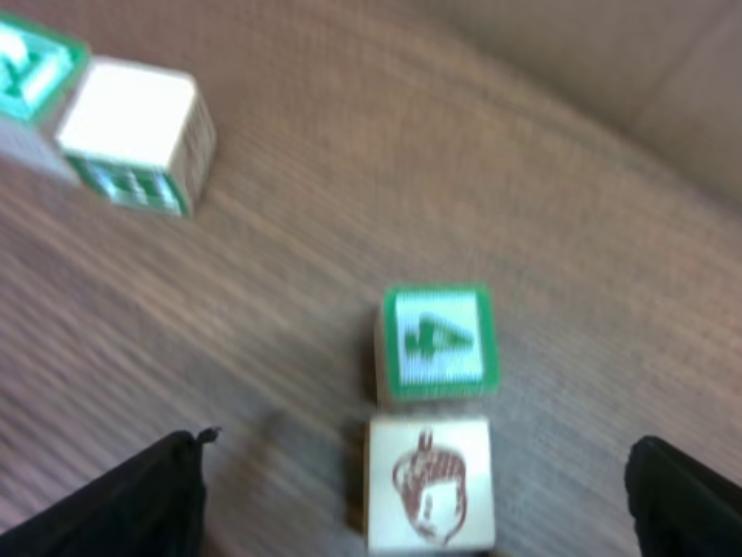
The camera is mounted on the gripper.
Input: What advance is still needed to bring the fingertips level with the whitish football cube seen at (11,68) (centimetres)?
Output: 8.1 centimetres
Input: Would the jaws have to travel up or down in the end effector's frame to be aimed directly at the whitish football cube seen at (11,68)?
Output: up
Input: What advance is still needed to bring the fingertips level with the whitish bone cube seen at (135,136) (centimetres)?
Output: 7.2 centimetres
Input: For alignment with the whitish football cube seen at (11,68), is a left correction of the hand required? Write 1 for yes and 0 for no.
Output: 1
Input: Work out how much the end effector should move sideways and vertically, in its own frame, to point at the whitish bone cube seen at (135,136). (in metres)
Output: left by 0.083 metres, up by 0.049 metres
